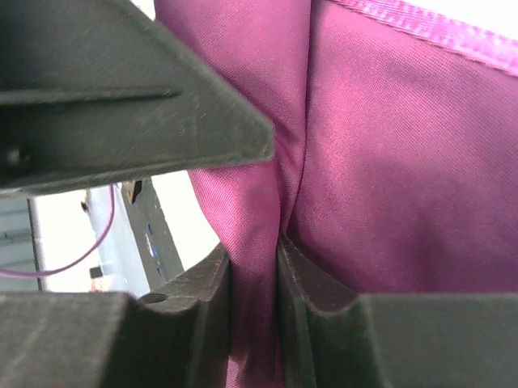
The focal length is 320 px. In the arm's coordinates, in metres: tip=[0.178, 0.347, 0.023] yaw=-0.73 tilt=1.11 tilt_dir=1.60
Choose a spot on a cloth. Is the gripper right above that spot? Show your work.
Cloth: pixel (389, 181)
Spot straight below the gripper: (268, 235)
Error right in the image ~ 0.061 m
Error up in the image ~ 0.033 m
Image right, in the arm's axes = (cos(yaw), sin(yaw)) = (cos(-0.73), sin(-0.73)) = (0.745, -0.667)
Image up, in the arm's axes = (-sin(yaw), cos(yaw)) = (0.667, 0.745)
Move = error right * image right + error up * image up = 0.061 * (0.745, -0.667) + 0.033 * (0.667, 0.745) = (0.067, -0.016) m
Target = tip + move = (0.178, 0.347) + (0.067, -0.016) = (0.245, 0.331) m
Length of the move = sqrt(0.067**2 + (-0.016)**2) = 0.069 m
Lined up (within 0.02 m)? 0.069 >= 0.02, so no
